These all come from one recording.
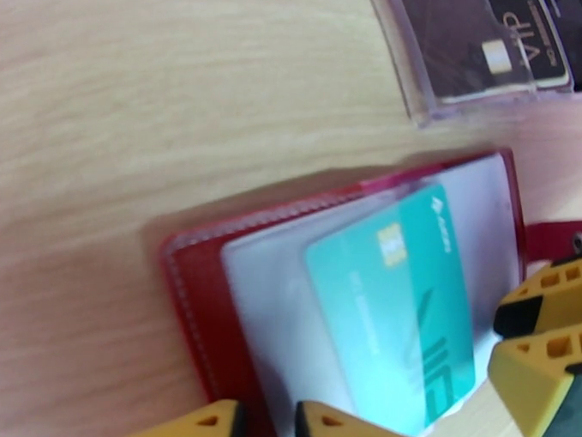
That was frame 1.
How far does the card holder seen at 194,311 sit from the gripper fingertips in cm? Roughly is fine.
4
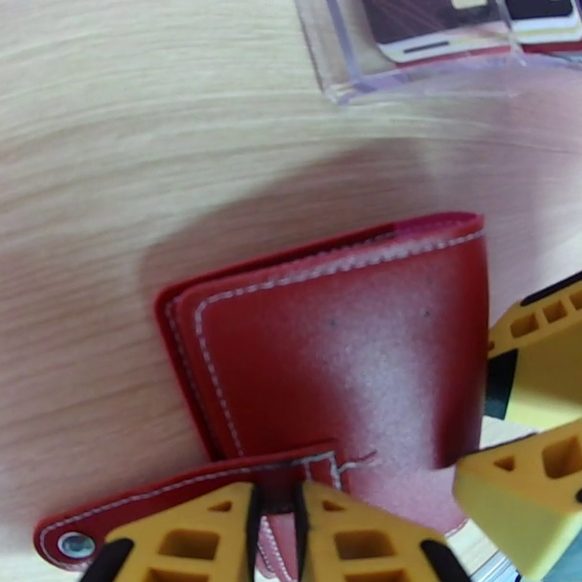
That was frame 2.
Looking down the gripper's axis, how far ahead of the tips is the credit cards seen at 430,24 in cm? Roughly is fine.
3
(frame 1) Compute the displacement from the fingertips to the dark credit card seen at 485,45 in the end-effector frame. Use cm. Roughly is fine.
7 to the right / 10 up / 5 forward
